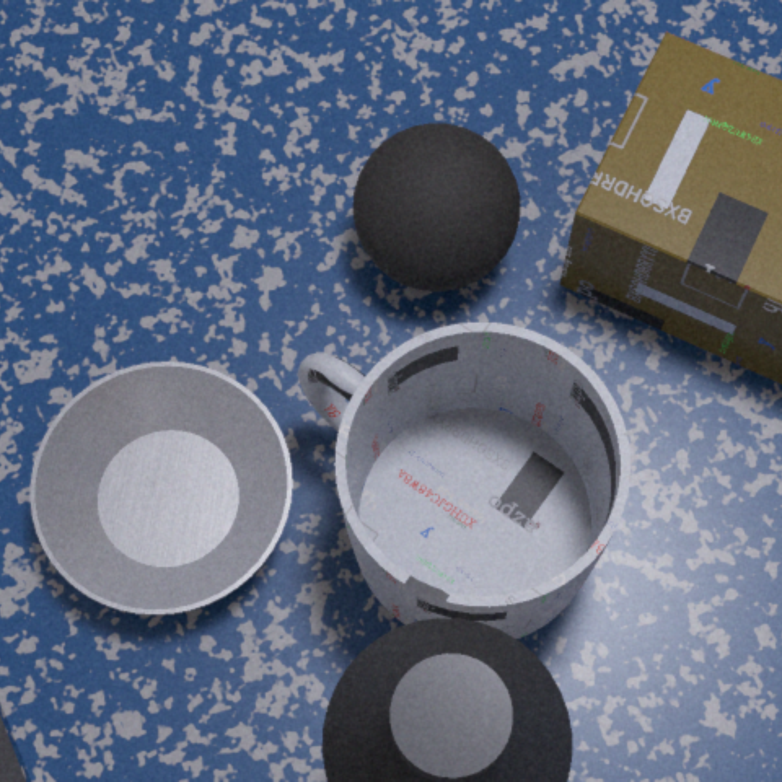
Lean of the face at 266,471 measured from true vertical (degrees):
48
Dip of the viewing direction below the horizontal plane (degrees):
71
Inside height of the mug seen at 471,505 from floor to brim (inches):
3
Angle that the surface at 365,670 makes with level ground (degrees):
59
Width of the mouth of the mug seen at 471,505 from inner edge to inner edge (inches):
3
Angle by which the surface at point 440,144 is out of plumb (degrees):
67
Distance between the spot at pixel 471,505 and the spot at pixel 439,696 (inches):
8
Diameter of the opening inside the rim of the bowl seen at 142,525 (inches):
3
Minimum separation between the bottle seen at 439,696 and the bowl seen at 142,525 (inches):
2
